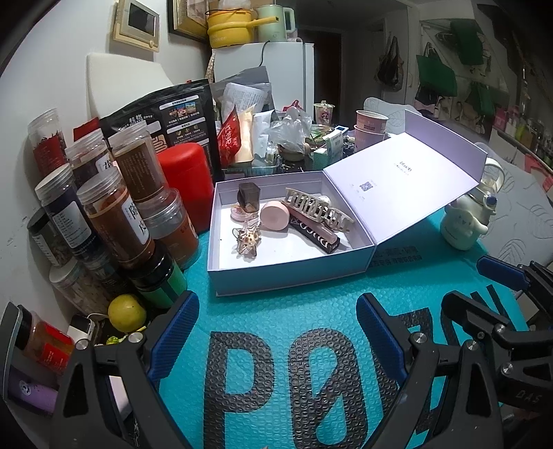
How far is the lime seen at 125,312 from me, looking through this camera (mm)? 214 millimeters.
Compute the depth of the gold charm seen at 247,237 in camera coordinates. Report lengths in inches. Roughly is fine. 13 inches.
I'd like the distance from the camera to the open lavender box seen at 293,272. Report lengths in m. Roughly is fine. 0.27 meters.
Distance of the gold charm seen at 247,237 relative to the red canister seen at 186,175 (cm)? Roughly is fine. 14 centimeters.
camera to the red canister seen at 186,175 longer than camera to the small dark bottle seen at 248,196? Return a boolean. False
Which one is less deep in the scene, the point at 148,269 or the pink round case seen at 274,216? The point at 148,269.
